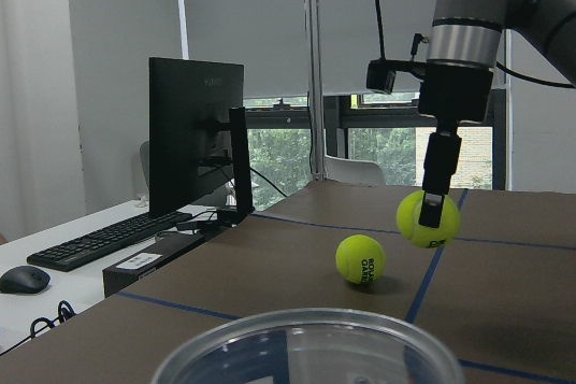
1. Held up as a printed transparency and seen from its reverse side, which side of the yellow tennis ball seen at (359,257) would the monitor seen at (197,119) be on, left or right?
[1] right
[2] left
[1] right
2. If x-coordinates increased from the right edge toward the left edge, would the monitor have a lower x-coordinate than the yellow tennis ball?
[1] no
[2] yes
[1] no
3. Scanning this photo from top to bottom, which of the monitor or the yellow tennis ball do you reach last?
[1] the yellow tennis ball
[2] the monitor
[1] the yellow tennis ball
